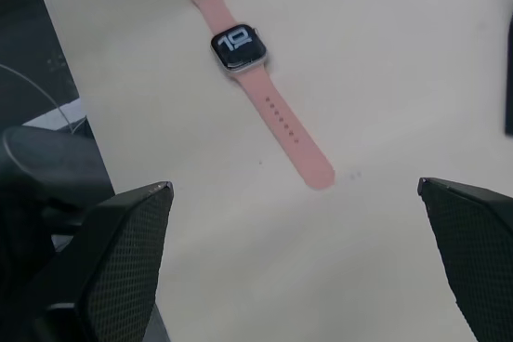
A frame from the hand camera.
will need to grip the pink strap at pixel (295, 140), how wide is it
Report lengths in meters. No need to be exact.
0.02 m or so.

